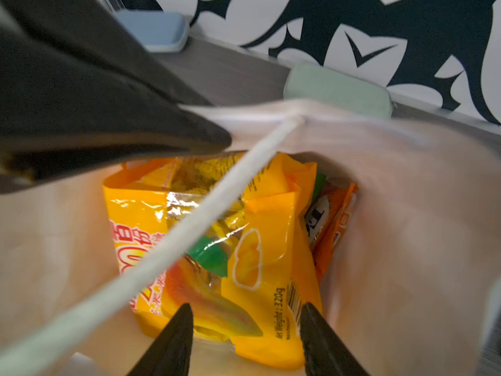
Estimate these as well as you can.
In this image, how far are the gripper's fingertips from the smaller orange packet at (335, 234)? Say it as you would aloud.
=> eleven centimetres
